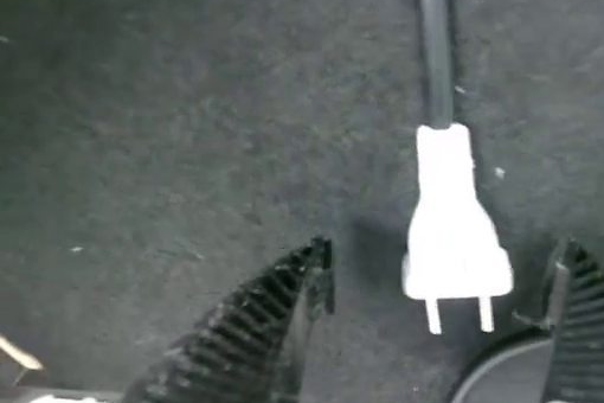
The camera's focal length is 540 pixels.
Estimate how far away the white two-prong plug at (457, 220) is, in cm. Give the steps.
Real size ≈ 4.1 cm
Edge pixels: (457, 125), (457, 298)
Apparent size = 298 - 125 = 173 px
Depth = focal length * real size / apparent size = 540 * 4.1 / 173 = 12.8 cm
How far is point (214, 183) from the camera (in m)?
0.13
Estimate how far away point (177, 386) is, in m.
0.08
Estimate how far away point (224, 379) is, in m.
0.09
